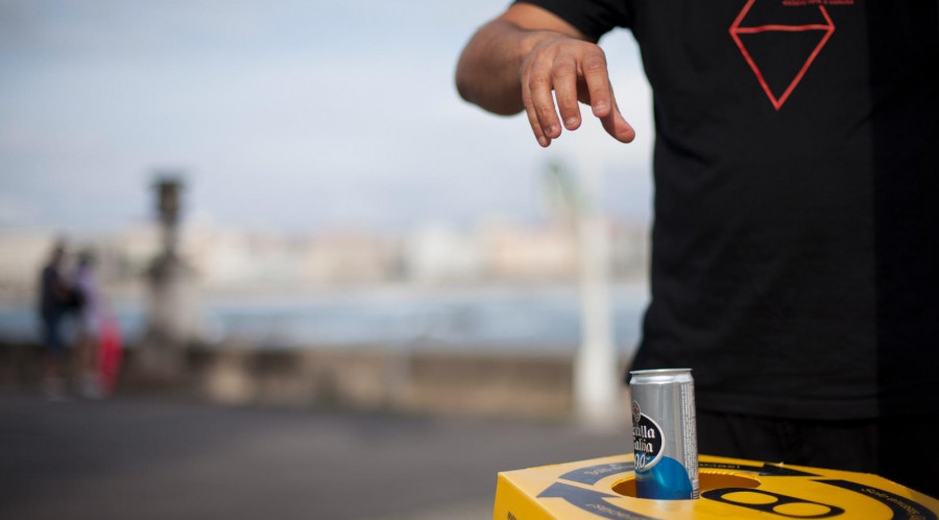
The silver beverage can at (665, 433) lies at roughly one hundred twenty-seven centimetres from the camera.
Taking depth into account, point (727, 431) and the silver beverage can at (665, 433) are twelve centimetres apart.
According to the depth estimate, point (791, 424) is one hundred thirty-six centimetres from the camera.
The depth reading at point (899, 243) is one hundred thirty-five centimetres.
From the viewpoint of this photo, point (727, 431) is one hundred thirty-seven centimetres away.
